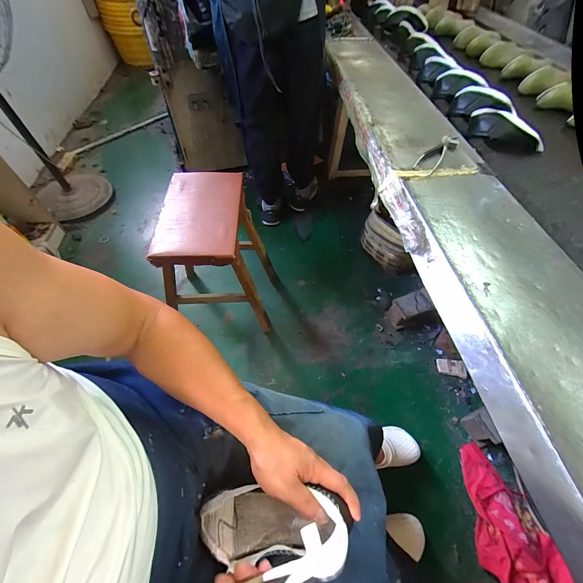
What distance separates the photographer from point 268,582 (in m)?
0.259

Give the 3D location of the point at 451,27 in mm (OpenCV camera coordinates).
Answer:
(750, -1234, 1243)

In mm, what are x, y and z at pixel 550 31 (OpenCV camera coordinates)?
(1288, -1292, 1322)

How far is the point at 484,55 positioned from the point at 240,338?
1461 millimetres

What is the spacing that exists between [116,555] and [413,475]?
3.136 feet

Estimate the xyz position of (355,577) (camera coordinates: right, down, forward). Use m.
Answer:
(0.087, 0.388, 0.361)

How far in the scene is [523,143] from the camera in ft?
2.339

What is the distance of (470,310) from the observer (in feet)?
1.331

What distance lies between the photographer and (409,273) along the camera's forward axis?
1304 mm

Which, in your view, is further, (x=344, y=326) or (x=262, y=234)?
(x=262, y=234)

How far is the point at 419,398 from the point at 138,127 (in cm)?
222.6

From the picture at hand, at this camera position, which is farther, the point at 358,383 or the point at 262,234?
the point at 262,234

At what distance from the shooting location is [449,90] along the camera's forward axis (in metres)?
0.858

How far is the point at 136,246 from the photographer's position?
133.0 centimetres

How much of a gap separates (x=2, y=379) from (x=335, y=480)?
0.332m

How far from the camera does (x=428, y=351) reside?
3.604 ft

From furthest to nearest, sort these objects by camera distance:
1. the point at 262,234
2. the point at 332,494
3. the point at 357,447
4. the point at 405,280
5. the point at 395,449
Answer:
1. the point at 262,234
2. the point at 405,280
3. the point at 395,449
4. the point at 357,447
5. the point at 332,494

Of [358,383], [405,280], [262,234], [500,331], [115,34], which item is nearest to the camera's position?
[500,331]

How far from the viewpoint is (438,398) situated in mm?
998

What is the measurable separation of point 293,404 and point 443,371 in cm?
83.7

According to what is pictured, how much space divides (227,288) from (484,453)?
45.18 inches

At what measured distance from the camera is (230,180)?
822 mm

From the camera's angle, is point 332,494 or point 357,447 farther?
point 357,447
